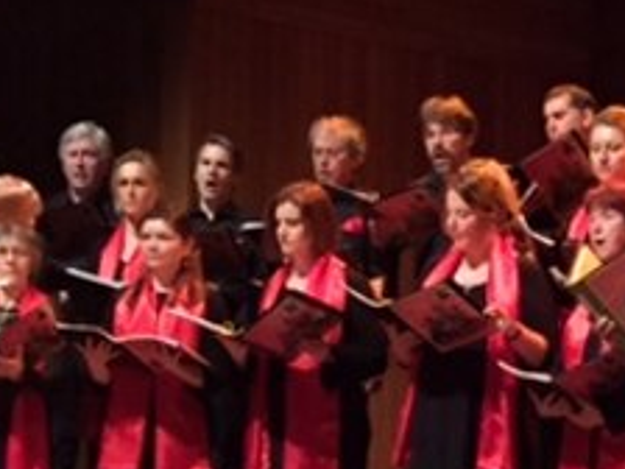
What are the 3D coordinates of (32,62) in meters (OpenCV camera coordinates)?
(-0.99, -0.60, 8.90)

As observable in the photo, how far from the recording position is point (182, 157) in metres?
8.44

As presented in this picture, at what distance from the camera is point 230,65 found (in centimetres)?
854

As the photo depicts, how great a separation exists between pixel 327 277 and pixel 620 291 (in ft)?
4.03

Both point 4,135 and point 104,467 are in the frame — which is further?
point 4,135

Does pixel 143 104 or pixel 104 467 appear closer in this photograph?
pixel 104 467

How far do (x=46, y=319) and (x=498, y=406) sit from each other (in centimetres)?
113

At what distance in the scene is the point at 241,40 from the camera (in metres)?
8.58

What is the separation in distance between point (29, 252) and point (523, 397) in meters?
1.37

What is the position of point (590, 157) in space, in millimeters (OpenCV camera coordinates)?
(687, -190, 6185)

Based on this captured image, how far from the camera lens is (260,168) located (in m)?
8.62

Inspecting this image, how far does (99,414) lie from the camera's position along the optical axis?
20.8 ft

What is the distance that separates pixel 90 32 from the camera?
343 inches

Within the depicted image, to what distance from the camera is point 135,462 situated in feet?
20.0

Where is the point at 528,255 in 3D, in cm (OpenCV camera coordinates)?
(50, 5, 582)

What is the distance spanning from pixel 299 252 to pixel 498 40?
11.4 feet

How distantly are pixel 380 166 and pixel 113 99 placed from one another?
1.02 meters

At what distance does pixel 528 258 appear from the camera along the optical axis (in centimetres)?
580

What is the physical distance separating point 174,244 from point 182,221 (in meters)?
0.10

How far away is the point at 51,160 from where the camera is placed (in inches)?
346

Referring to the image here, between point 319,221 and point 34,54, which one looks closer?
point 319,221
